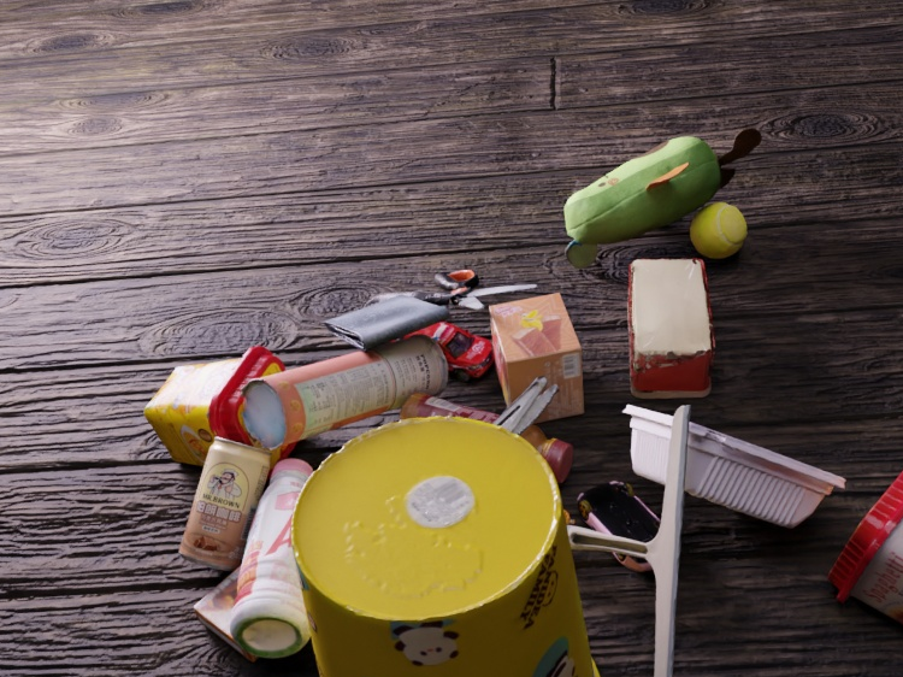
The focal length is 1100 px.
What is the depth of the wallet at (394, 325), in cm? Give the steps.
Opposite edges: (346, 340), (446, 305)
Real span across the view ≈ 10.9 cm
Apparent span = √((446 - 346)² + (340 - 305)²) = 106 px
Distance = focal length · real span / apparent span = 1100 · 10.9 / 106 = 113.1 cm
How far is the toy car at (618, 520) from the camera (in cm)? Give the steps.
Opposite edges: (579, 494), (651, 571)
Real span across the view ≈ 9.6 cm
Apparent span = √((651 - 579)² + (571 - 494)²) = 105 px
Distance = focal length · real span / apparent span = 1100 · 9.6 / 105 = 100.6 cm
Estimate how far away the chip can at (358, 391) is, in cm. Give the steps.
Opposite edges: (242, 421), (447, 363)
Real span across the view ≈ 21.2 cm
Apparent span = √((447 - 242)² + (421 - 363)²) = 213 px
Distance = focal length · real span / apparent span = 1100 · 21.2 / 213 = 109.5 cm
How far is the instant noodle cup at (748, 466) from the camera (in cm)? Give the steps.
Opposite edges: (623, 409), (844, 488)
Real span across the view ≈ 20.8 cm
Apparent span = √((844 - 623)² + (488 - 409)²) = 235 px
Distance = focal length · real span / apparent span = 1100 · 20.8 / 235 = 97.4 cm
